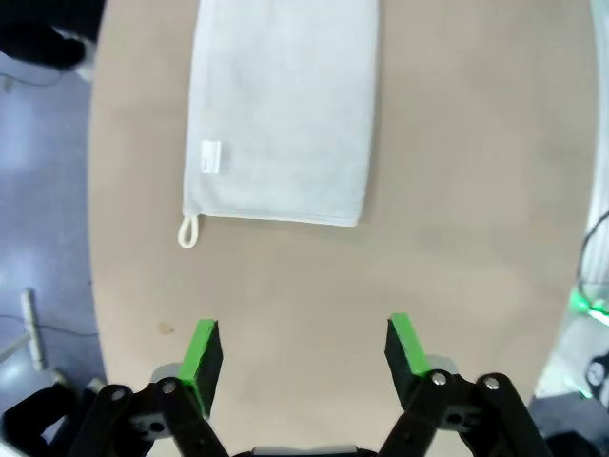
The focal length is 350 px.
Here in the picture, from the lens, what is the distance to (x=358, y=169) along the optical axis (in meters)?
0.325

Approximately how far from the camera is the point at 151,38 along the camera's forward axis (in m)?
0.303

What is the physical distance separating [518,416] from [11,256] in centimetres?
206.9

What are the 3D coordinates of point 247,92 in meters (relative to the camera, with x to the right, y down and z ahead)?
(-0.053, -0.137, 0.313)

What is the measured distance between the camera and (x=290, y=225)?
13.42 inches

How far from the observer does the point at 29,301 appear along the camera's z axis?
1392mm

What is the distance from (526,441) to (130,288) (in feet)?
1.306

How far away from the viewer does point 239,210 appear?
34.0cm

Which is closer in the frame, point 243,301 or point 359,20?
point 359,20

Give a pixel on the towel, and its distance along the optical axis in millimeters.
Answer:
(284, 106), 314 millimeters

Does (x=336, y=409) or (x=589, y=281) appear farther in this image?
(x=589, y=281)

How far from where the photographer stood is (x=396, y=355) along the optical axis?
12.9 centimetres

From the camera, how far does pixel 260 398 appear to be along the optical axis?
389 mm

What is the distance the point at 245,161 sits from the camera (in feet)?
1.077

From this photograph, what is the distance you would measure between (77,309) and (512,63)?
181.1 centimetres

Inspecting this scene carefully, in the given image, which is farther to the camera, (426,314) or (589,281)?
(589,281)

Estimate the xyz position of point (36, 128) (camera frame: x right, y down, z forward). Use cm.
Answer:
(-124.6, -49.9, 121.6)

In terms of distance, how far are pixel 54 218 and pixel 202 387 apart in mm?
1639
